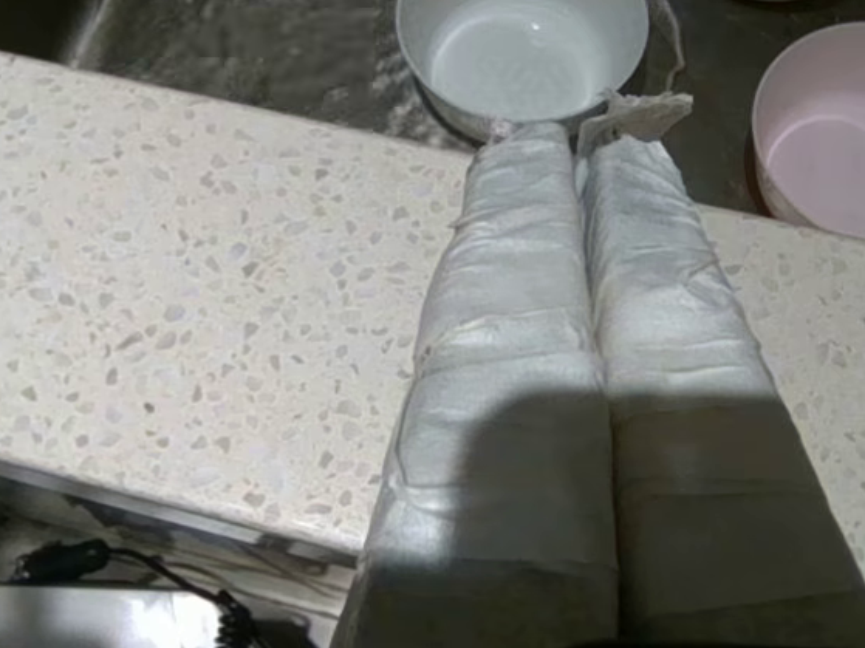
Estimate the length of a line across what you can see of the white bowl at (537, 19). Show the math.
Real size ≈ 12.6 cm
Edges: (401, 45), (643, 0)
Size in the image = √((643 - 401)² + (45 - 0)²) = 246 px
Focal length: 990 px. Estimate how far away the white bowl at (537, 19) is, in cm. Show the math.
Distance from the camera = focal length · real size / size in the image = 990 · 12.6 / 246 = 50.7 cm
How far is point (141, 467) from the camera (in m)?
0.212
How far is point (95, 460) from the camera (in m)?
0.212
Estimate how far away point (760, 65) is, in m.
0.546
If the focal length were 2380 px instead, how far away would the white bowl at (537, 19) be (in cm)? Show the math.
Distance from the camera = focal length · real size / size in the image = 2380 · 12.6 / 246 = 121.9 cm
